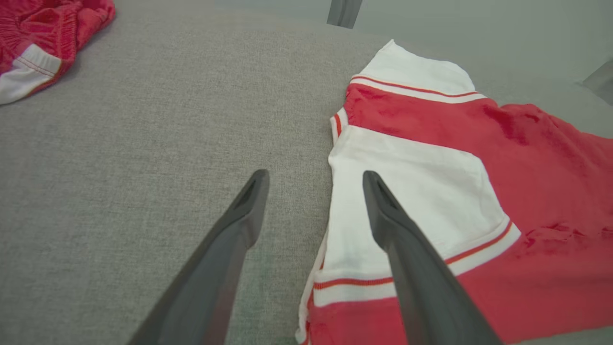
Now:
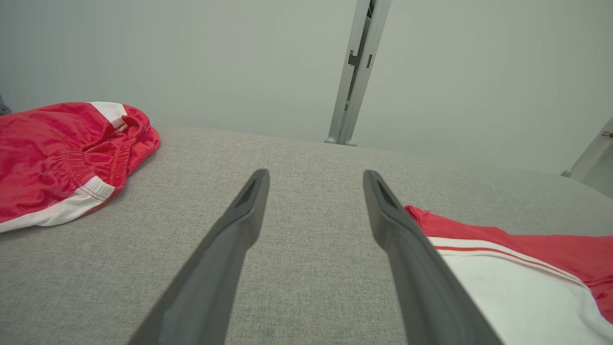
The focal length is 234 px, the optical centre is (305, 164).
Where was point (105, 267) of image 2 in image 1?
[64, 146]
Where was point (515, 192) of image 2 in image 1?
[525, 92]
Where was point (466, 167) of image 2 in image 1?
[479, 62]
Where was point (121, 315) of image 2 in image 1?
[89, 192]
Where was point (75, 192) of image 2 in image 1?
[14, 65]
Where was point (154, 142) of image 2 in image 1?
[107, 9]
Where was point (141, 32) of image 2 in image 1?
out of view
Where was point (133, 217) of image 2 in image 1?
[90, 95]
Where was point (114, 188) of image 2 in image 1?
[61, 60]
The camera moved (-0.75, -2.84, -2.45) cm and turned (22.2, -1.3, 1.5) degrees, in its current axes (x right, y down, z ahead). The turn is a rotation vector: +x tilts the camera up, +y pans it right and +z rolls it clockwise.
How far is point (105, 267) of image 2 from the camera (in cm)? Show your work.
In image 1: (64, 146)
Lens distortion: too large to triangulate
Depth ≈ 17.6 cm
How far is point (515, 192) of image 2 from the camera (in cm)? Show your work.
In image 1: (525, 92)
Lens distortion: too large to triangulate
Depth ≈ 37.1 cm
